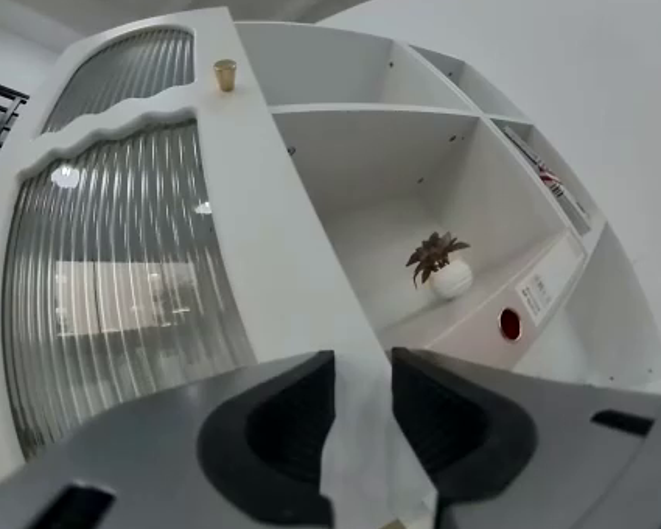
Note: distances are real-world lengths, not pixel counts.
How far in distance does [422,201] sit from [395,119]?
259mm

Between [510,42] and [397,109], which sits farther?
[510,42]

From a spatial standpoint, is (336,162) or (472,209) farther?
(472,209)

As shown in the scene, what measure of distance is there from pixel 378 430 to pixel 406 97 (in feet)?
1.989

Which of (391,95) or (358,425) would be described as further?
(391,95)

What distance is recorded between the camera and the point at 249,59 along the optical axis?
357 mm

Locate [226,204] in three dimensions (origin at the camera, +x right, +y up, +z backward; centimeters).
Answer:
(-5.9, 3.3, -12.6)

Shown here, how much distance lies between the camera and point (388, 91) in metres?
0.494

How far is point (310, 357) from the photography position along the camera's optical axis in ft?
0.333

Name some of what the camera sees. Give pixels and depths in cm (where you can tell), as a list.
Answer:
- small potted plant (440, 265): 28.7 cm
- binder (531, 302): 16.6 cm
- cabinet door (126, 262)

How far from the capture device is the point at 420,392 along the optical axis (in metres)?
0.079

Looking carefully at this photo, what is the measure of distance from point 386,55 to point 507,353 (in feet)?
2.142

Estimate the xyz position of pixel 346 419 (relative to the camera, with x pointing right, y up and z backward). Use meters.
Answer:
(0.006, -0.077, -0.107)

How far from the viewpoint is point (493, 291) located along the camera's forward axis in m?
0.173

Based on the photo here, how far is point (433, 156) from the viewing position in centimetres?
40.0

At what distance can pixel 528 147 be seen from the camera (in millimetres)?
319

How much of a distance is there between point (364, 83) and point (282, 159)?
55.1 centimetres

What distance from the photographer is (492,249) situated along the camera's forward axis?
0.393 metres
